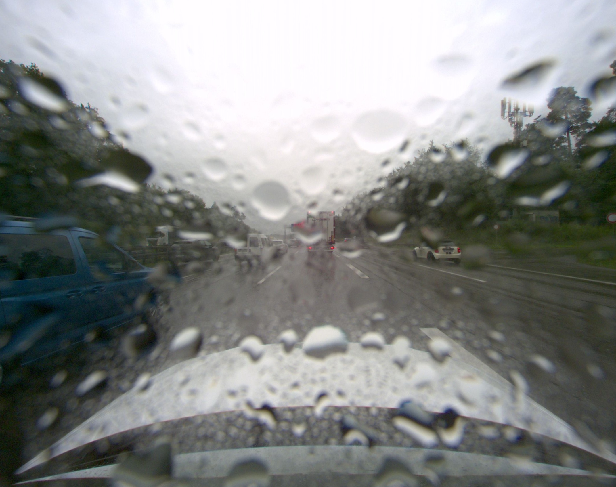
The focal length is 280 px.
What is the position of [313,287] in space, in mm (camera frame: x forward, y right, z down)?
(25291, 591, 3908)

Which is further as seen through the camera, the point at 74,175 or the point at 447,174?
the point at 74,175

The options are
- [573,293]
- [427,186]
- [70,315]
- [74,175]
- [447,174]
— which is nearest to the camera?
[70,315]

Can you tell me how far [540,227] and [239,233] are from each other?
33135 mm

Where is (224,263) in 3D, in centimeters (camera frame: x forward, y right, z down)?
(1637, -483, 111)

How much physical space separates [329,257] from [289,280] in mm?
15509

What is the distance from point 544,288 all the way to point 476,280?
1860 millimetres

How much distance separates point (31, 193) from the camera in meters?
43.7

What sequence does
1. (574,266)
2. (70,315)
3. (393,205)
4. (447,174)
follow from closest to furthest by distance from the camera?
1. (70,315)
2. (574,266)
3. (447,174)
4. (393,205)

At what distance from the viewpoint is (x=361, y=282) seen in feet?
30.6

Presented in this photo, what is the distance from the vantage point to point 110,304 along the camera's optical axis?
4.10m

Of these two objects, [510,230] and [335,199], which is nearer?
[335,199]

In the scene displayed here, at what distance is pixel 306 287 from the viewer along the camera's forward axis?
82.9 feet

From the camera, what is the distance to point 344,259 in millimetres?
25286

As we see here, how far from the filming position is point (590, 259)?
14.4 metres

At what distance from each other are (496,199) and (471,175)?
1290cm

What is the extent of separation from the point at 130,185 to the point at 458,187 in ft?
234

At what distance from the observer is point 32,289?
304 centimetres

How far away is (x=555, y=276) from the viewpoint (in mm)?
10109

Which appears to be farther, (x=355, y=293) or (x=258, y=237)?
(x=258, y=237)

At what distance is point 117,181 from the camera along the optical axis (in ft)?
225

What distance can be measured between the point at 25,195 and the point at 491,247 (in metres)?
64.9

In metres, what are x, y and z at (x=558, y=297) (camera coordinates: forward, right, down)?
(6.71, 6.13, 1.30)
